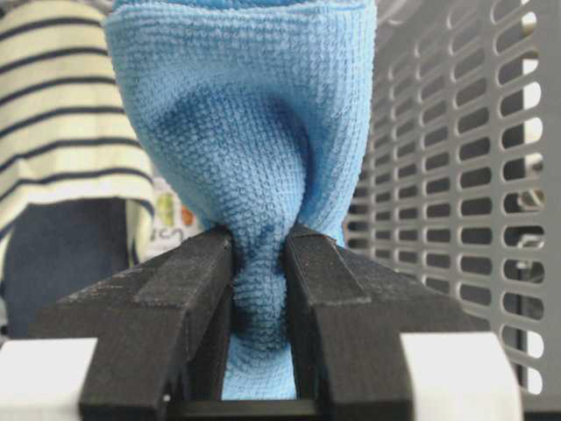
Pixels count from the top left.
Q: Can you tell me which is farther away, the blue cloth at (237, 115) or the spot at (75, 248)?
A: spot at (75, 248)
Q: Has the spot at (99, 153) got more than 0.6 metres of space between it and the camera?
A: no
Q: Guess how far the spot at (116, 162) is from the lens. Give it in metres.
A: 0.346
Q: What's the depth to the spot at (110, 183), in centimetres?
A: 34.6
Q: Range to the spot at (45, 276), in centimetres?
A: 38.2
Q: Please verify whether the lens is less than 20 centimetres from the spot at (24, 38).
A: no
